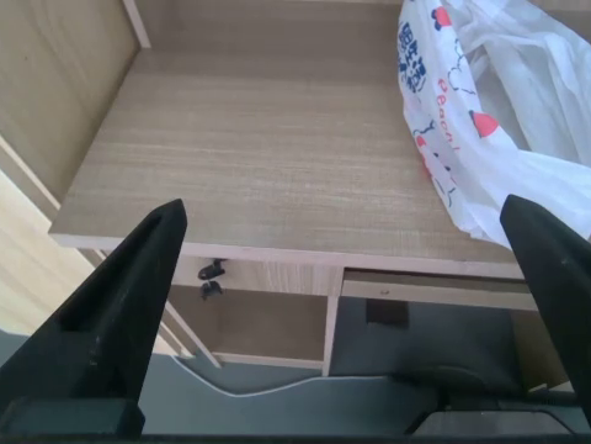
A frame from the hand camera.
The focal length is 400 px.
Is pixel (429, 169) more distant from the camera than 24 cm?
=> yes
How far away from the viewer does pixel (110, 322) sit? Round it.
=> approximately 8 cm
If I'm looking through this camera, how far away is pixel (60, 386)? Round it.
=> approximately 7 cm
distance from camera to pixel (341, 250)? Round it.
=> approximately 40 cm
